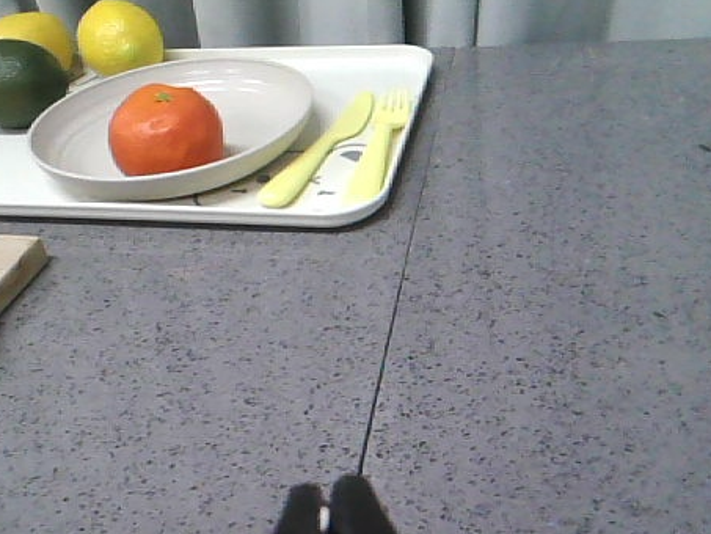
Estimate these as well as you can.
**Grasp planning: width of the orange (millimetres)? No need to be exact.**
68 millimetres

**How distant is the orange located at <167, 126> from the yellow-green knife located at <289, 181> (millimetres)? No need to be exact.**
81 millimetres

